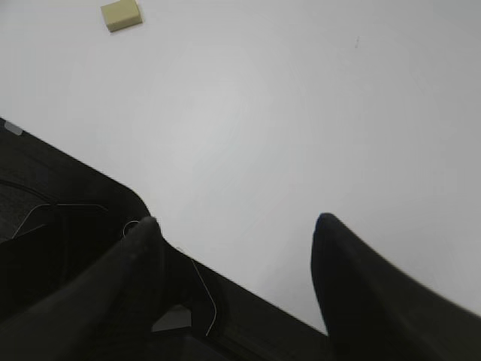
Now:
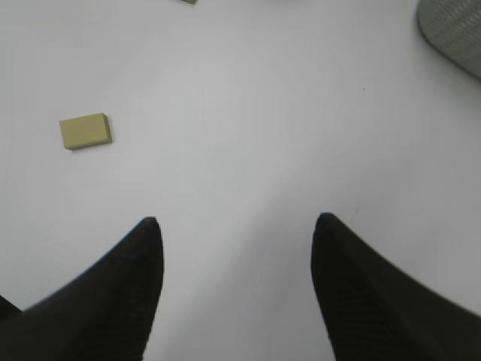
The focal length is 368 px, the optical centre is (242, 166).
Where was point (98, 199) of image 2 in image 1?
[136, 66]
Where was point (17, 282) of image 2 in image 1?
[75, 138]
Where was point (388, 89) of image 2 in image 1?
out of view
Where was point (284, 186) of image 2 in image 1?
[289, 36]
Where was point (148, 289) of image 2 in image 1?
on the gripper
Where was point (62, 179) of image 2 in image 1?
[105, 55]
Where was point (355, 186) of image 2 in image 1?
[350, 26]
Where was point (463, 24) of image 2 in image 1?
out of view
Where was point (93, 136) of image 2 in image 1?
[127, 14]
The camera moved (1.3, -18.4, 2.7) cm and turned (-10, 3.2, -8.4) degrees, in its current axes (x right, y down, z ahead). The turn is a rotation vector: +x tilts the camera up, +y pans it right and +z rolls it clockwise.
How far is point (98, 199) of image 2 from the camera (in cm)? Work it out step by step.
Same point in image 1: (136, 66)
Lens distortion: small
Without the rotation = (136, 66) rotated by (10, -3.2, 8.4) degrees = (127, -27)
Parallax in y = -27 - 199 = -226 px
Pixels from centre = -27 - 166 = -193 px
Depth = (focal length * move down - pixels from centre * move ahead) / parallax = (368 * (-18.4) - (-193) * 2.7) / (-226) = (-6771.2 - (-521.1)) / (-226) = -6250.1 / (-226) = 27.7 cm
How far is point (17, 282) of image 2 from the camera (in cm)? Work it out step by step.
Same point in image 1: (75, 138)
Lens distortion: small
Without the rotation = (75, 138) rotated by (10, -3.2, 8.4) degrees = (54, 43)
Parallax in y = 43 - 282 = -239 px
Pixels from centre = 43 - 166 = -123 px
Depth = (focal length * move down - pixels from centre * move ahead) / parallax = (368 * (-18.4) - (-123) * 2.7) / (-239) = (-6771.2 - (-332.1)) / (-239) = -6439.1 / (-239) = 26.9 cm
